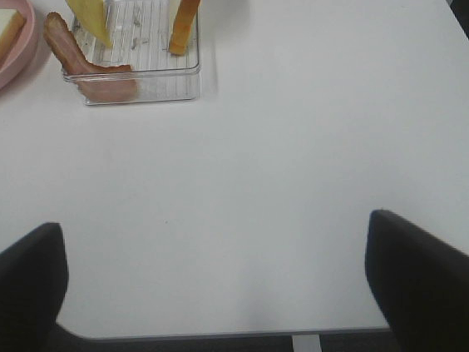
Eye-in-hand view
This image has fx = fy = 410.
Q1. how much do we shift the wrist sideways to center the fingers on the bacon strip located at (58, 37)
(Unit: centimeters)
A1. Left: 13.4 centimeters.

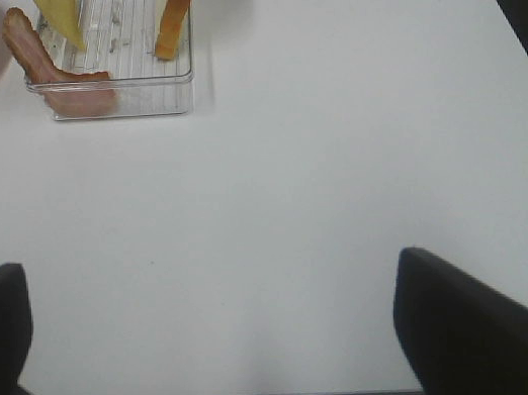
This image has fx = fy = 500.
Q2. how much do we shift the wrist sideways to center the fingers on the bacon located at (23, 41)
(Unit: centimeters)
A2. Left: 13.3 centimeters.

